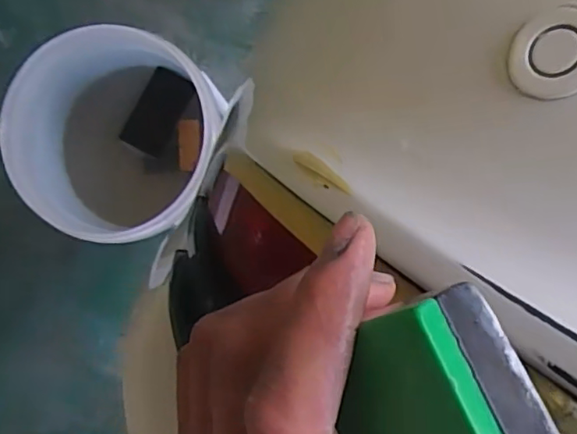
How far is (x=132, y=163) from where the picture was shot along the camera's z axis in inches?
37.80

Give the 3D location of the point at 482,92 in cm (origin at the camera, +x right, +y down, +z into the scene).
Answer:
(6.9, -4.4, 21.5)

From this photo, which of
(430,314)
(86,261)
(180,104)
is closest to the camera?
(430,314)

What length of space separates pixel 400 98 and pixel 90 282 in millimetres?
1114

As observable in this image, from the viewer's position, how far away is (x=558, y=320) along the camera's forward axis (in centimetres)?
17.7

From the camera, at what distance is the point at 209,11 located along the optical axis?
114.4 centimetres

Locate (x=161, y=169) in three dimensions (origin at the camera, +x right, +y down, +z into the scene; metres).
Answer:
(-0.205, -0.076, 0.972)

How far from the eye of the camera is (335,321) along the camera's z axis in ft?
0.440

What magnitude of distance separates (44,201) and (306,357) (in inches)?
32.08

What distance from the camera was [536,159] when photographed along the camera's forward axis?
194mm

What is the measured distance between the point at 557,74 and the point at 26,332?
4.350 ft

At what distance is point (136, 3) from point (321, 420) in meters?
1.175

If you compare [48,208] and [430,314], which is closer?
[430,314]

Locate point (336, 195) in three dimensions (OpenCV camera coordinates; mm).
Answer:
(19, -8, 235)

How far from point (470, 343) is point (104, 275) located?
1212mm

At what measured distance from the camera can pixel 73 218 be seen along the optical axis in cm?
87.5

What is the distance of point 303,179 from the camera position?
0.254 meters

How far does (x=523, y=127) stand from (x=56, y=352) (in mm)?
1241

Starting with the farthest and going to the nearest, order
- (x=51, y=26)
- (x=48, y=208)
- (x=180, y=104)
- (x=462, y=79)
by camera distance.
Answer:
(x=51, y=26), (x=180, y=104), (x=48, y=208), (x=462, y=79)

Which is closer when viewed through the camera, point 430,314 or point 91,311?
point 430,314

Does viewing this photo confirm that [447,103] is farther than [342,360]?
Yes

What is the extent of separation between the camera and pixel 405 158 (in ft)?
0.738

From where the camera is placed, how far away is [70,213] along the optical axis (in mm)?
886
